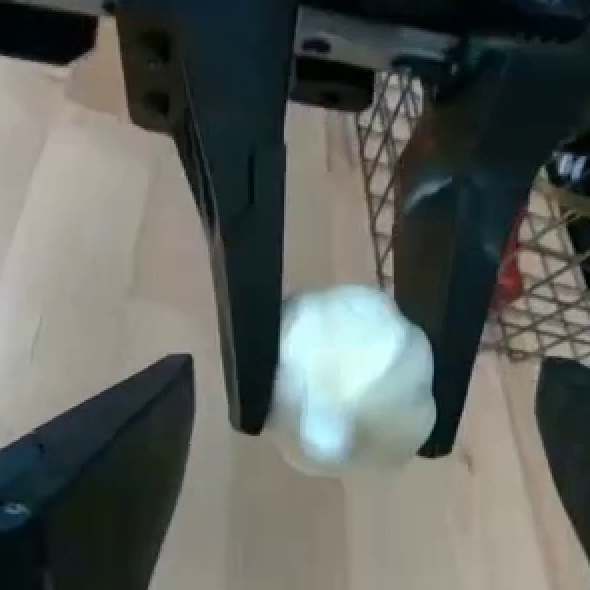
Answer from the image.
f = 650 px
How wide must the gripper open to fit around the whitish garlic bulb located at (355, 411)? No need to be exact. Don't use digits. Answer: twenty-eight millimetres
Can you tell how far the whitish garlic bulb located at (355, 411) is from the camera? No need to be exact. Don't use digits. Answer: one hundred twelve millimetres
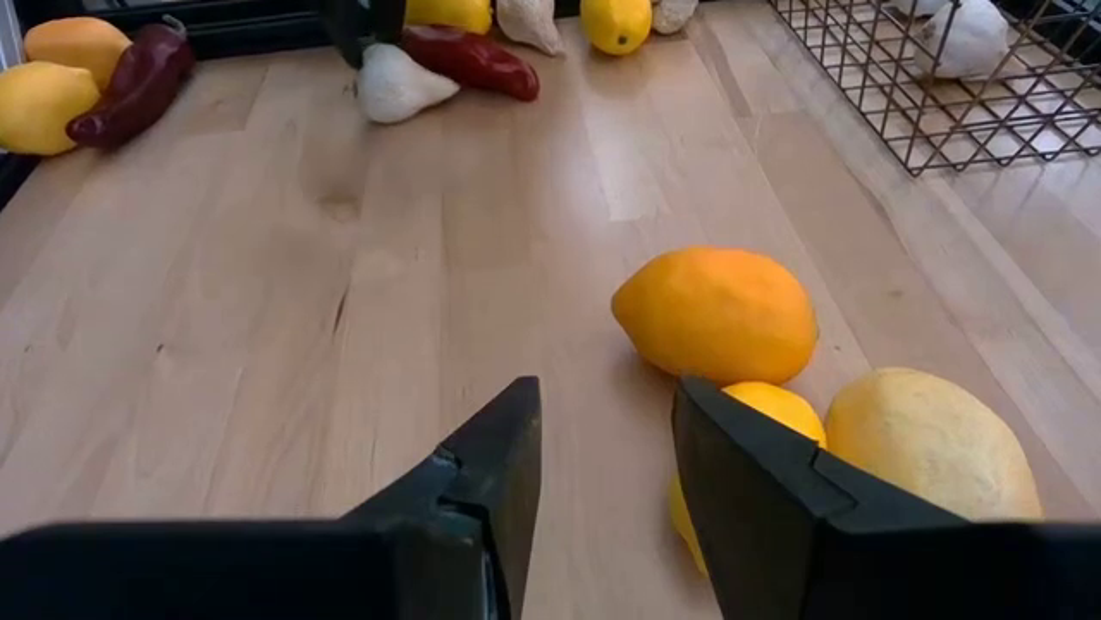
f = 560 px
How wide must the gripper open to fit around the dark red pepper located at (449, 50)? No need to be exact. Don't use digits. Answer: thirty-six millimetres
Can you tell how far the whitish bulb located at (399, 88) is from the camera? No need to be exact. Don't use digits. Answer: three hundred sixty-eight millimetres
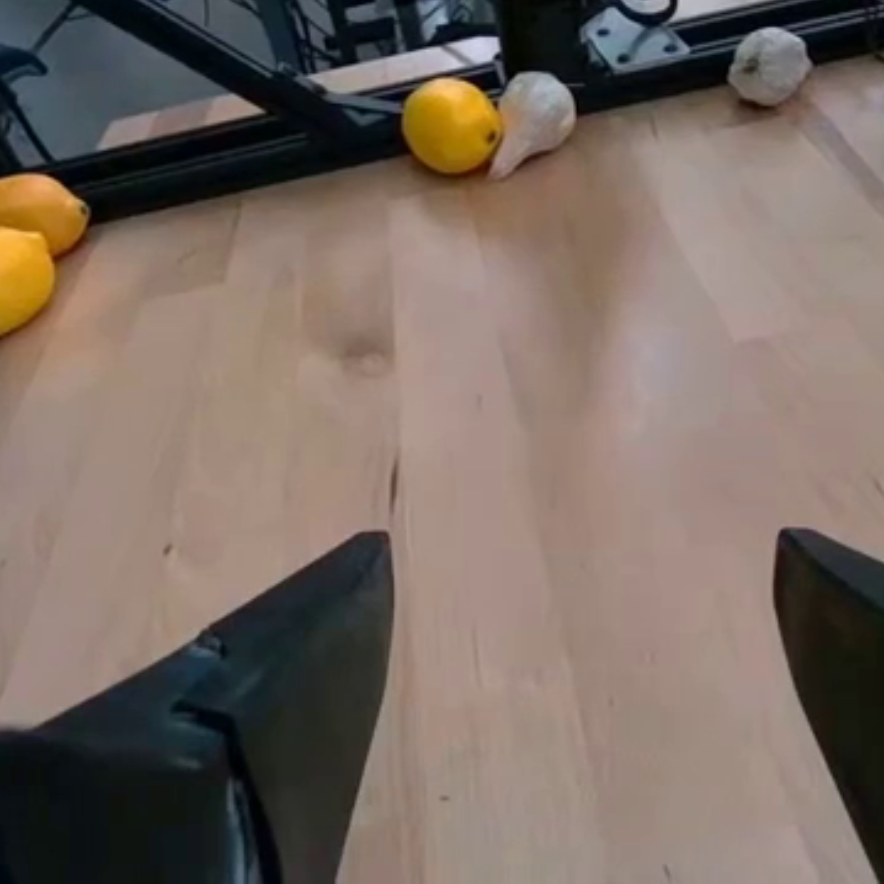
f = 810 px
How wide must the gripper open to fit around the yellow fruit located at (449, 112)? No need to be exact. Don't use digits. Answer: fifty-four millimetres
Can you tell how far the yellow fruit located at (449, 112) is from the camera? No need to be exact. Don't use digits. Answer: four hundred fifty-two millimetres
